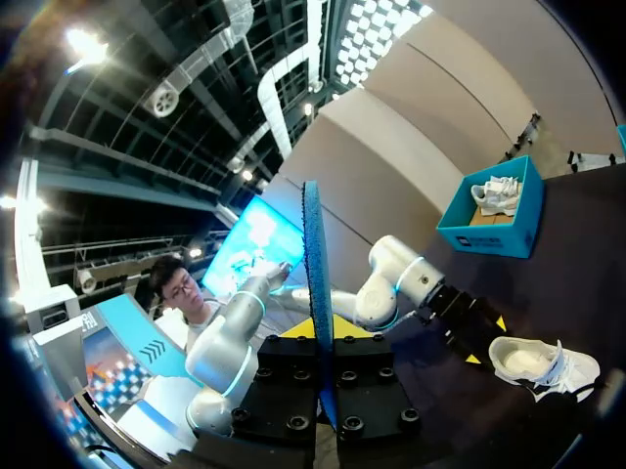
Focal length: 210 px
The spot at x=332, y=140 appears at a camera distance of 164 centimeters.
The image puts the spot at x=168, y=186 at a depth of 508 centimeters.
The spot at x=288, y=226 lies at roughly 169 centimeters from the camera.
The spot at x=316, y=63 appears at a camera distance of 470 centimeters.
